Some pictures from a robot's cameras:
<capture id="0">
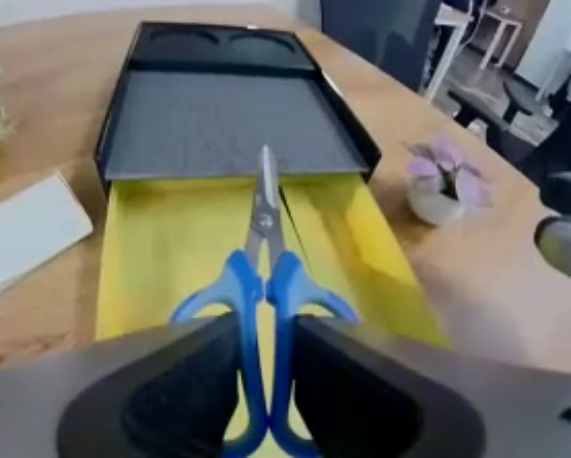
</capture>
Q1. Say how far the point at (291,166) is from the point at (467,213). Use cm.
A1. 22.9

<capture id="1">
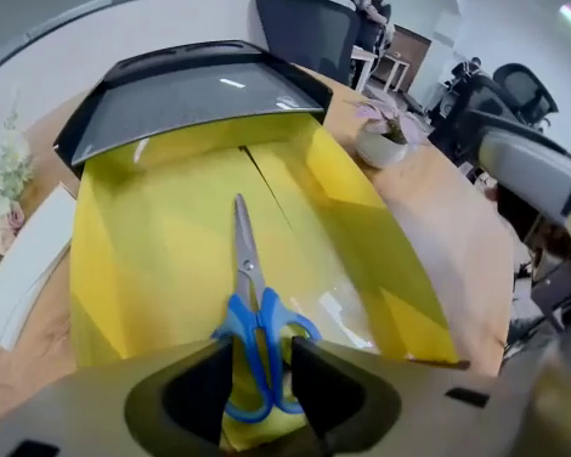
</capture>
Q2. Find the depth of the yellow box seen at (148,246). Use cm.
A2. 11.2

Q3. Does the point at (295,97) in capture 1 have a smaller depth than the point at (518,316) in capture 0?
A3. Yes

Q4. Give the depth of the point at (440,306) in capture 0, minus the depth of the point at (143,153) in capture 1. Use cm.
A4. 12.6

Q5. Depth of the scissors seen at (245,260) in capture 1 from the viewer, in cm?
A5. 11.8

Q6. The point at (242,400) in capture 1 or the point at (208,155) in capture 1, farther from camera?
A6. point at (208,155) in capture 1

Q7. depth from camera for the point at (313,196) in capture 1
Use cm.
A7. 16.4

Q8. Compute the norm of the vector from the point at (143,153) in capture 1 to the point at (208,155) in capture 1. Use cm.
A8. 6.0

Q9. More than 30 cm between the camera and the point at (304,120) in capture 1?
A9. No

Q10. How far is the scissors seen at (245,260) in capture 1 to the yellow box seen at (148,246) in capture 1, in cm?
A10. 7.4

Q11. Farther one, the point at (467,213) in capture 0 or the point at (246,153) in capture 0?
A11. point at (467,213) in capture 0

